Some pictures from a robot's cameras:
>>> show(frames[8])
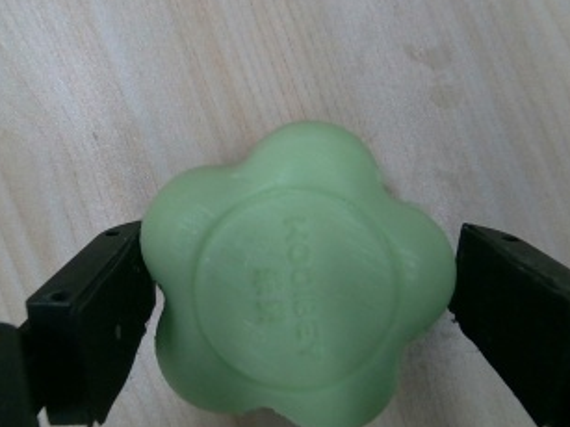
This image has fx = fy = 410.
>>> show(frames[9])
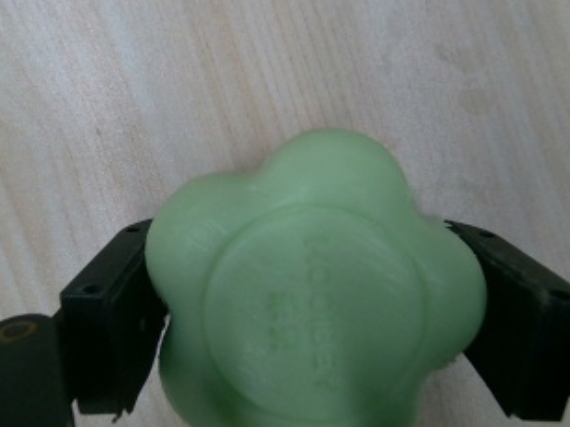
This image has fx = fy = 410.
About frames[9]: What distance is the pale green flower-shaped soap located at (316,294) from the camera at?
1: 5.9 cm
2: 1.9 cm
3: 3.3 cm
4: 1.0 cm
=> 1
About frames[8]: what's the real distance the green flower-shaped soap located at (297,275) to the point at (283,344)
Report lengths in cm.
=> 1.3 cm
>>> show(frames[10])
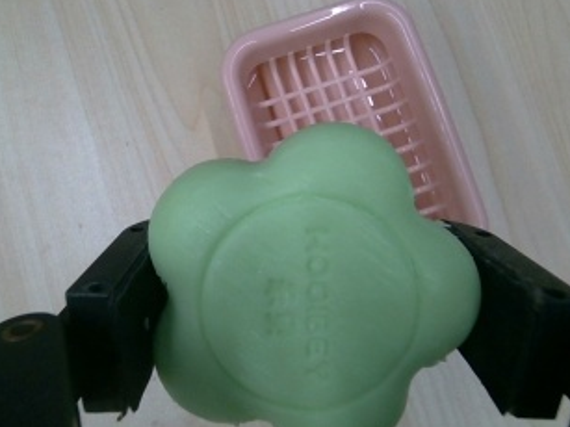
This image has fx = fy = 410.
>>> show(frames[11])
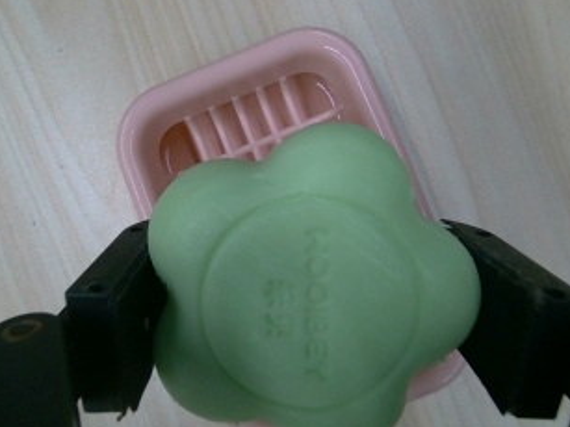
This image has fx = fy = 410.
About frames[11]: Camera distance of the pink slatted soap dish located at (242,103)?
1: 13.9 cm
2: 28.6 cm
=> 1
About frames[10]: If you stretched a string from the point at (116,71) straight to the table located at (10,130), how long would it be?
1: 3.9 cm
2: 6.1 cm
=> 2
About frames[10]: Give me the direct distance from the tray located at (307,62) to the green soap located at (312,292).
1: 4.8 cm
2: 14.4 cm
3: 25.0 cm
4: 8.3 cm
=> 2
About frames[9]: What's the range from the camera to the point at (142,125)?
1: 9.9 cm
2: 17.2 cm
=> 1
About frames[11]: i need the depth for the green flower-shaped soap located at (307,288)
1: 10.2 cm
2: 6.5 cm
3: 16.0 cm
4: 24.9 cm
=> 2
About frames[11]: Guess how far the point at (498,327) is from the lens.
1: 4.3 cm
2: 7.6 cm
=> 2
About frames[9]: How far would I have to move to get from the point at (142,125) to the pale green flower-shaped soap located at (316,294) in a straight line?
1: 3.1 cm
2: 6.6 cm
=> 2
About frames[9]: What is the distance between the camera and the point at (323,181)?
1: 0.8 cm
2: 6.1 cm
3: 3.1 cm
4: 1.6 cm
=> 2
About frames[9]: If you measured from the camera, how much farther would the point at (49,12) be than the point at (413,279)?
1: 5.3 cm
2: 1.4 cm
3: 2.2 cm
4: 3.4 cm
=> 4
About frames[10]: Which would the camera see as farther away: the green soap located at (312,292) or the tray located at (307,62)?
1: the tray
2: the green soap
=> 1
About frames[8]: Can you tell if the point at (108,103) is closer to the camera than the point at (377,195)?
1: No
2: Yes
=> 1
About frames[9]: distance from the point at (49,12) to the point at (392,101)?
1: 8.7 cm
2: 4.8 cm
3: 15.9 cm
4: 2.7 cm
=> 1
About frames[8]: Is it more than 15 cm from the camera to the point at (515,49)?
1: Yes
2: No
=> 2
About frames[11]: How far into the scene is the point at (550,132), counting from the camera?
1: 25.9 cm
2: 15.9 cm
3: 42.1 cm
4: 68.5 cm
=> 2
